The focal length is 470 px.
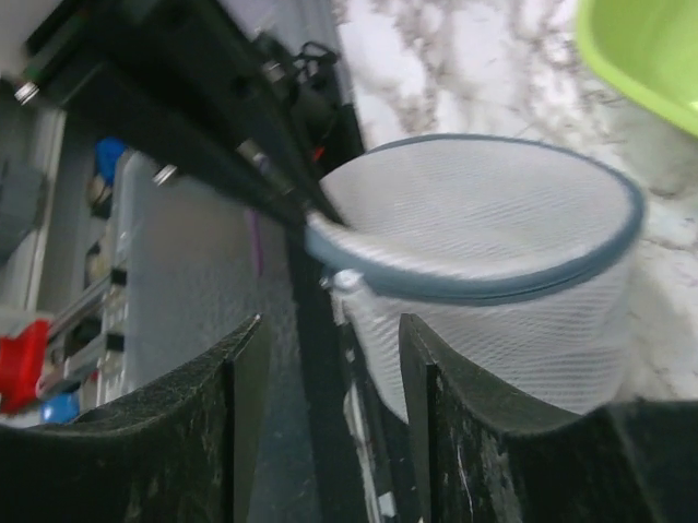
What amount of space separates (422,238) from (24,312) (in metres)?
2.069

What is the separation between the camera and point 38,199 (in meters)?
2.000

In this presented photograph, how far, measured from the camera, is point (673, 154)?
29.4 cm

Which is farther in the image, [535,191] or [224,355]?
[535,191]

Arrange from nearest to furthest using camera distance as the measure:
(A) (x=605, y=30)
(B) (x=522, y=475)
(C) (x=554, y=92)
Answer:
1. (B) (x=522, y=475)
2. (A) (x=605, y=30)
3. (C) (x=554, y=92)

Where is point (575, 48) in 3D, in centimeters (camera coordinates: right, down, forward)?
(17.3, -16.3, 35.9)

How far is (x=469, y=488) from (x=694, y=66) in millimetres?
347

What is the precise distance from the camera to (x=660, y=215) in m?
0.290

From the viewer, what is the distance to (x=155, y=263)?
73.8 cm

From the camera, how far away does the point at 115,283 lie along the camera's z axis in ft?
2.578

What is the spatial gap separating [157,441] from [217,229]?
0.596 meters

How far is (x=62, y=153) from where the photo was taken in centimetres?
255.9

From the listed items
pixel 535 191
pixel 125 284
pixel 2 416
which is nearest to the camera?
pixel 535 191

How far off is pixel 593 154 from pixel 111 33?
30.4cm

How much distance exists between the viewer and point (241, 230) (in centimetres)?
59.7

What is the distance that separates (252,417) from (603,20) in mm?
300

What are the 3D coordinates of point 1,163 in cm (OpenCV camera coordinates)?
(-142.8, -40.4, 194.1)

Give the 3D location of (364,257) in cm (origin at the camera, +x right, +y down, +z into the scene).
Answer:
(0.6, -0.2, 18.3)

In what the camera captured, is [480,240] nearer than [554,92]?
Yes

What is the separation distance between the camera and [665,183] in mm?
293

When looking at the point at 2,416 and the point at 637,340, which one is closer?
the point at 637,340

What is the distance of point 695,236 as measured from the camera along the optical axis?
0.901ft

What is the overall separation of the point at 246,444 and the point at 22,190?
2.295m
